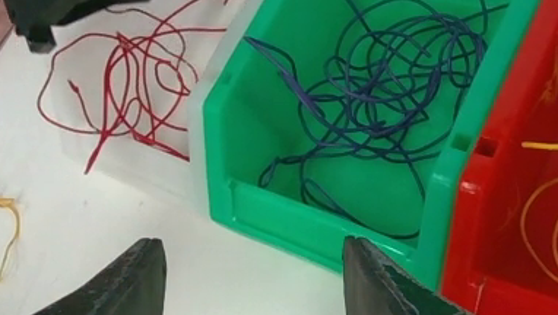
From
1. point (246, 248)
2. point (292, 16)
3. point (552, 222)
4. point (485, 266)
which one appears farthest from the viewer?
point (246, 248)

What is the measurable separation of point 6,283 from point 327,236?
0.231 metres

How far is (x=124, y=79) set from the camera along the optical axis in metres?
0.424

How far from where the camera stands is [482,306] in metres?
0.240

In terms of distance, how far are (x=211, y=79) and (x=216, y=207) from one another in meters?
0.063

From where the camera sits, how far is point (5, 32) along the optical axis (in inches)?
19.91

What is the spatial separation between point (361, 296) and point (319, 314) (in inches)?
7.50

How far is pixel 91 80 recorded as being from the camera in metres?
0.400

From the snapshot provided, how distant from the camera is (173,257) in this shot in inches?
13.90

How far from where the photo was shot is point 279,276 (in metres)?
0.322

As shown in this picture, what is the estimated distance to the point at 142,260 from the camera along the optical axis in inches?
4.79

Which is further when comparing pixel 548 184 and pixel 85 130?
pixel 85 130

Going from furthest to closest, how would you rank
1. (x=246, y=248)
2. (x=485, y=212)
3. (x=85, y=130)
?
(x=85, y=130) > (x=246, y=248) > (x=485, y=212)

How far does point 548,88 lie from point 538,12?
0.097ft

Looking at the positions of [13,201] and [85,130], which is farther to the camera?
[13,201]

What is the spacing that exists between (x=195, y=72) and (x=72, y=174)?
0.106 meters

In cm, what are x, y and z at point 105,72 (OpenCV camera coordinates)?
(-11.0, -5.4, 39.7)

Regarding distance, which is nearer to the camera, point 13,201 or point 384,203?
point 384,203

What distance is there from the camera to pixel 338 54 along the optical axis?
34.7cm

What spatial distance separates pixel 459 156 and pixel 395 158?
0.093 metres

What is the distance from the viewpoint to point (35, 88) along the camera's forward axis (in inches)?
18.37

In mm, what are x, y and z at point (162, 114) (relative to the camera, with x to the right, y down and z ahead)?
(-75, -27, 402)

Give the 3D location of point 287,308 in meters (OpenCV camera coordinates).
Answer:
(0.004, 0.076, 0.313)
